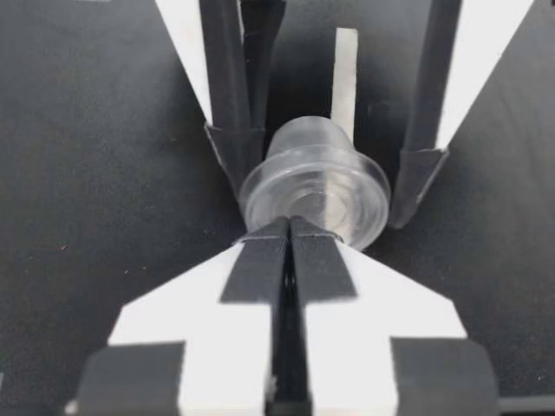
The camera depth at point x=49, y=141 is 20 cm.
The camera depth at point x=55, y=319 is 17 cm.
The camera depth at point x=385, y=146 is 20 cm.
The camera depth at point x=328, y=71 is 22 cm.
The camera depth at point x=134, y=150 is 20 cm.
The camera depth at point x=515, y=89 is 22 cm.
The distance from the camera to point x=94, y=248 is 18 cm.
